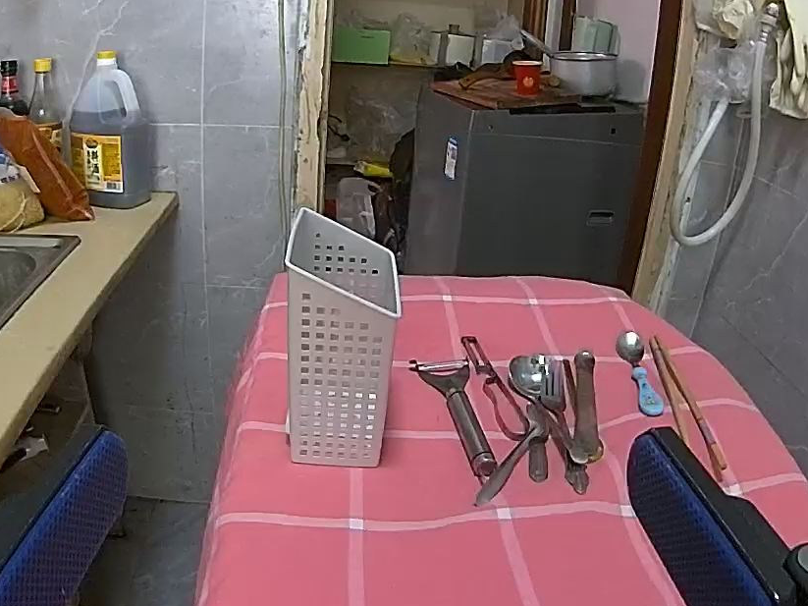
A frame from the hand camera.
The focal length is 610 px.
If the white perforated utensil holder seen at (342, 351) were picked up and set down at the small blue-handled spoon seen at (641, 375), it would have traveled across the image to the right.
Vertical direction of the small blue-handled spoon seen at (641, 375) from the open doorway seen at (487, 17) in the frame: down
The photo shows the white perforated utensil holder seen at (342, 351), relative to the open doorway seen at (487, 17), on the left.
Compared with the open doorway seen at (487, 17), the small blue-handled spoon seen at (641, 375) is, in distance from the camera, closer.
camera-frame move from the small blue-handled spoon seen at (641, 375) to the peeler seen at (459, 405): 18.9 cm left, 1.1 cm down and 4.2 cm back
